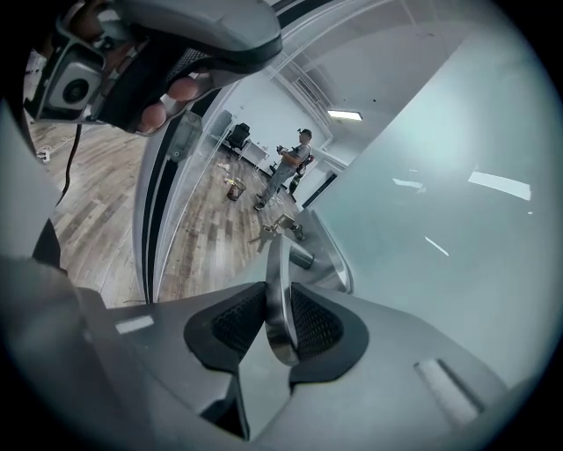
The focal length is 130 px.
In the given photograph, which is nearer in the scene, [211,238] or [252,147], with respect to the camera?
[211,238]

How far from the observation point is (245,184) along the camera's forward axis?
2835 millimetres

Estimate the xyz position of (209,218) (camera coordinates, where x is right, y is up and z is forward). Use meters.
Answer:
(-0.830, 0.022, 1.412)

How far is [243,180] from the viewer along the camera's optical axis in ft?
9.412

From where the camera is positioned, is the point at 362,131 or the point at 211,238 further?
the point at 362,131

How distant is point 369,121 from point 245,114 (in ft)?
11.113

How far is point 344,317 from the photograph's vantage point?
5.7cm

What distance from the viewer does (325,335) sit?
62 millimetres

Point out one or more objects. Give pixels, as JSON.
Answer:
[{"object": "person", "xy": [289, 167]}]

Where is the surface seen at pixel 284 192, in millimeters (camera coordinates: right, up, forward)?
(89, 997, 4735)

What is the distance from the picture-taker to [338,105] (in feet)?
9.336

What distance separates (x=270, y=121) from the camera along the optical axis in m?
3.509

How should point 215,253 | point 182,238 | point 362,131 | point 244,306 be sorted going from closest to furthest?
point 244,306 → point 182,238 → point 215,253 → point 362,131

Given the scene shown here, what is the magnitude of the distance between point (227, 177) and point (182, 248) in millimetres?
1848

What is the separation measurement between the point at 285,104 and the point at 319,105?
1.051 metres

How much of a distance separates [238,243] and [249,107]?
12.848 ft

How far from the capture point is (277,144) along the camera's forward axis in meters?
3.987

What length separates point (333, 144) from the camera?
4.137 metres
